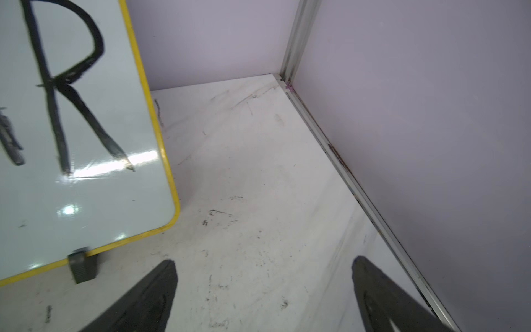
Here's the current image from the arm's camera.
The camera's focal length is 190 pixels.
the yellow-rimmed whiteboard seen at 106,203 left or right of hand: Left.
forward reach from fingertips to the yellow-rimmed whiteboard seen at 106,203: 3.9 in.
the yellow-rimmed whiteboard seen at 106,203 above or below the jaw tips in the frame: Above.
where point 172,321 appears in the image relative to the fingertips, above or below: Below.
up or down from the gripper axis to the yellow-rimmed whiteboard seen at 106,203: Down.
